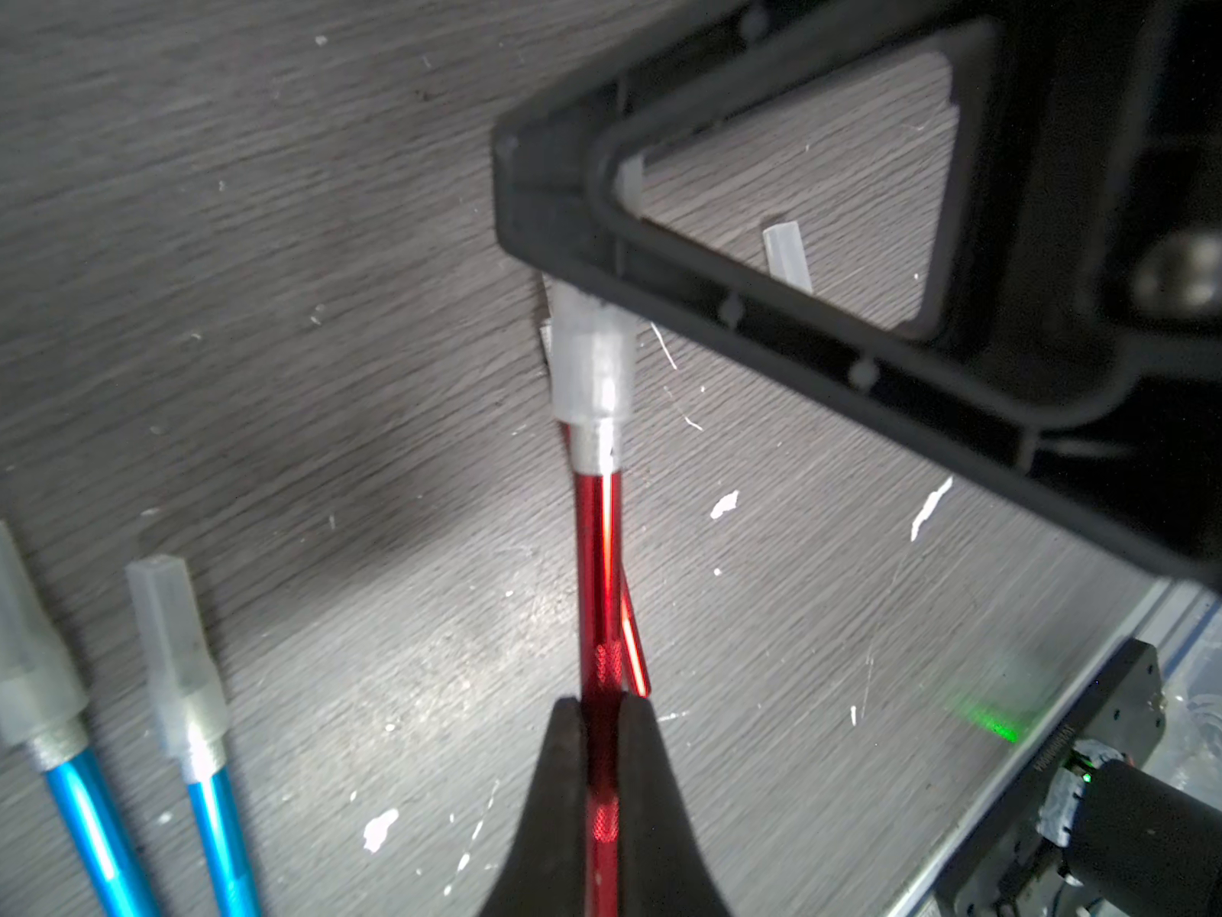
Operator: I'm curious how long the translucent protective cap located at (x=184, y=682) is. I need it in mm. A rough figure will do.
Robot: Somewhere around 41 millimeters.
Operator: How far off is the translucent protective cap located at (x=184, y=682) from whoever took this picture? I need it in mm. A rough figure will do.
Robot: The depth is 111 millimeters.
